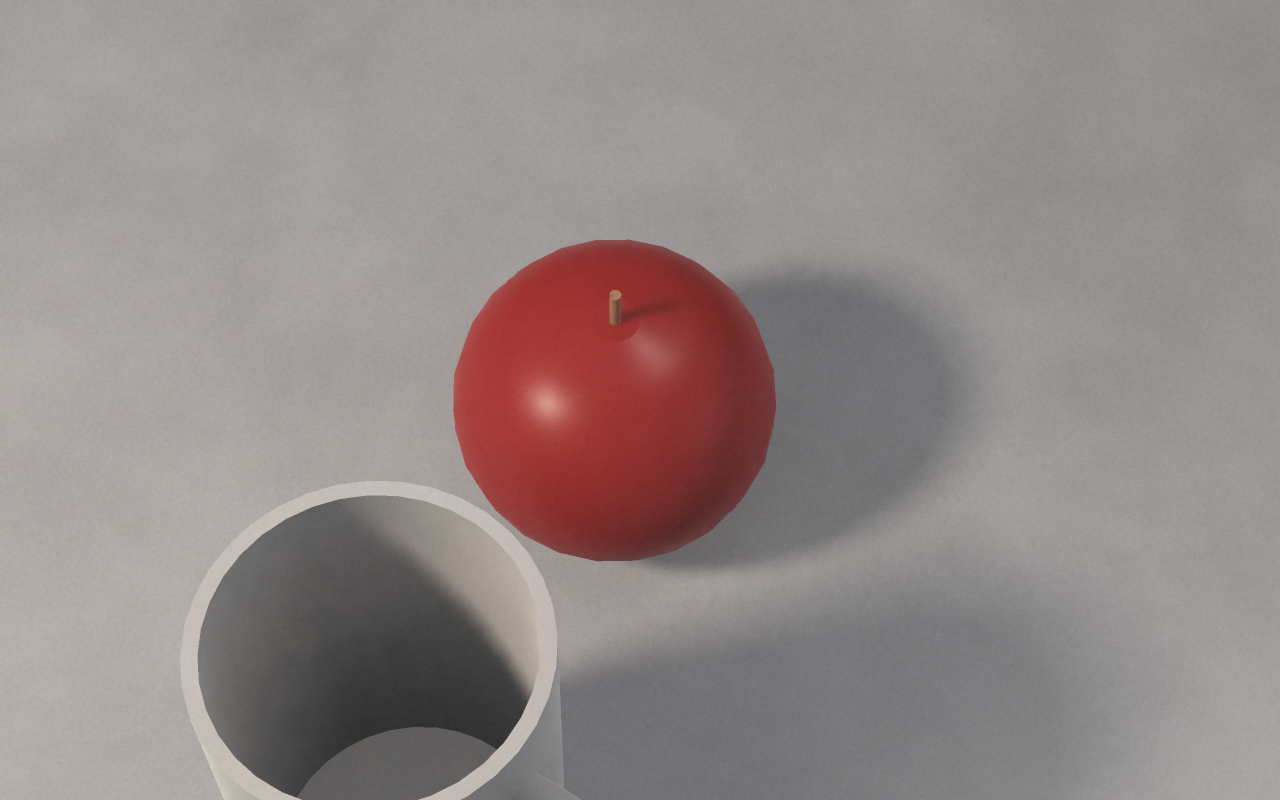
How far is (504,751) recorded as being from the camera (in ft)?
1.243

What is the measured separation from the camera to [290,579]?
41.9 cm

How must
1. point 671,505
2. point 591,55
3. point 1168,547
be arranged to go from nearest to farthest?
1. point 671,505
2. point 1168,547
3. point 591,55

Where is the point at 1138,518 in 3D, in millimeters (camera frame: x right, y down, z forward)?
(119, 28, 533)

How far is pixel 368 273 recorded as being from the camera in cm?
56.5

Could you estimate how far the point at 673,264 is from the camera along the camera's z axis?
1.619 feet

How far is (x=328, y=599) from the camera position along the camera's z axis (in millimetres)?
434

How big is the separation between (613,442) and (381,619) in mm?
63

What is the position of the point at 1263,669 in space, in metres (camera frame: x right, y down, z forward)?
(0.144, 0.062, 0.513)

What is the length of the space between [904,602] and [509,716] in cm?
10.4

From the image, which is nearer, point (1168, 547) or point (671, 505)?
point (671, 505)

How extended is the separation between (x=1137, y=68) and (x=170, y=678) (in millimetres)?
302

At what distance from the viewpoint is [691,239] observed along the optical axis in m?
0.572

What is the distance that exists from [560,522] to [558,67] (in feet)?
0.535

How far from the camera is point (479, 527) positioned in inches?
15.78

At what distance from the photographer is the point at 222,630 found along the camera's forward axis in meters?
0.404

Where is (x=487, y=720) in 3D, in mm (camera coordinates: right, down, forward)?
(-33, 70, 484)

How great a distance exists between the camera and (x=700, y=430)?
478 millimetres

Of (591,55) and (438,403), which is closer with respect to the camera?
(438,403)

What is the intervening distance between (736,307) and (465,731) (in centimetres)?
11.2

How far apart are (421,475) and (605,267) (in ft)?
0.265

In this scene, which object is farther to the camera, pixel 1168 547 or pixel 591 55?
pixel 591 55

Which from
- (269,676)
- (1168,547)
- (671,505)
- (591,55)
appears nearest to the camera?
(269,676)
